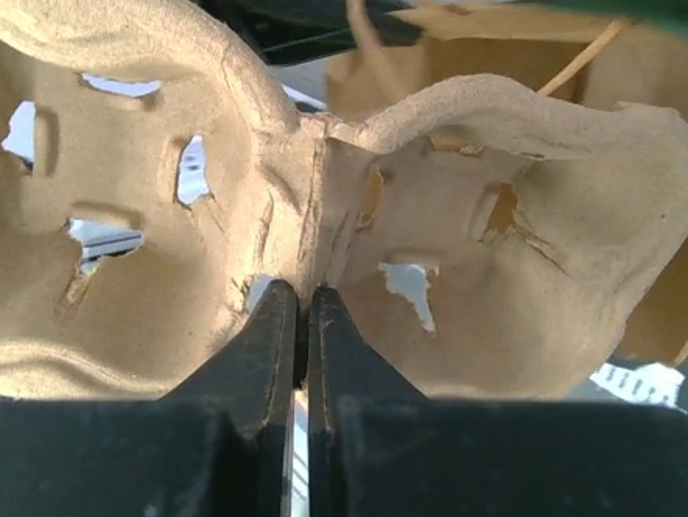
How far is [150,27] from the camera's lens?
0.369ft

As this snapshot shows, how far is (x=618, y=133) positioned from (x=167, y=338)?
11.9cm

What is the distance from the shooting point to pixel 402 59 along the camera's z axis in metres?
0.319

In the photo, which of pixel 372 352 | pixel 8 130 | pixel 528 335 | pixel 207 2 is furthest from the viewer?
pixel 207 2

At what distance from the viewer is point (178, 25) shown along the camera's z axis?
11.3cm

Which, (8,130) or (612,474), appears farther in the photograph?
(8,130)

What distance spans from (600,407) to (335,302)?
0.092 meters

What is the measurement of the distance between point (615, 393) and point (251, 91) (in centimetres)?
51.3

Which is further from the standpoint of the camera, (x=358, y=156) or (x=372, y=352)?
(x=358, y=156)

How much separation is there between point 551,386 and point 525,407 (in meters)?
0.146

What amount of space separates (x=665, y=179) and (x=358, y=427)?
130 millimetres

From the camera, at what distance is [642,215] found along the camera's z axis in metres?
0.147

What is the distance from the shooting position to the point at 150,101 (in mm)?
151

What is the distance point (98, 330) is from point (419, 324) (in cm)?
8.5

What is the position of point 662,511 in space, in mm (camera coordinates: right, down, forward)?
(16, 13, 32)

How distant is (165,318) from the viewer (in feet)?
0.527

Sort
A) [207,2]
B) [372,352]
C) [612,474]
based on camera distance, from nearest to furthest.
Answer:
[612,474] < [372,352] < [207,2]

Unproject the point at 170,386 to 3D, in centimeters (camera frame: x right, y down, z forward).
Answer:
(-4.4, 3.2, 15.3)

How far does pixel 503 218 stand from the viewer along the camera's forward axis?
0.175m

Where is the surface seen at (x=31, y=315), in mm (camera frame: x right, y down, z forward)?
(-80, 15, 153)

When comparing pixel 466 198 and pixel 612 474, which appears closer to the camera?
pixel 612 474

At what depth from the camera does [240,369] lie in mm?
89

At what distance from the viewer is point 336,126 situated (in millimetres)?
121
